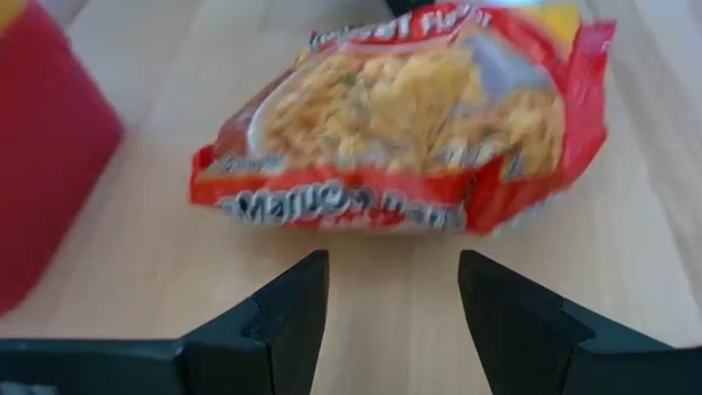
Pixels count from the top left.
Query: Tell me the distance from the camera to the spot at pixel (529, 348). (in mm) Number only.
Result: 69
Query: Tell me the distance from the camera to the spot at pixel (474, 45). (in mm) Number only.
Result: 117
Query: Tell me the distance from the camera to the spot at pixel (40, 313). (in mm) Number only.
Result: 153
Query: Tell me the distance from the camera to the spot at pixel (18, 308). (in mm) Number only.
Result: 155
Query: Tell me the distance from the camera to the spot at pixel (15, 148). (in mm) Number only.
Result: 142
Query: Tell me the distance from the camera to the spot at pixel (249, 273). (in mm) Number only.
Result: 150
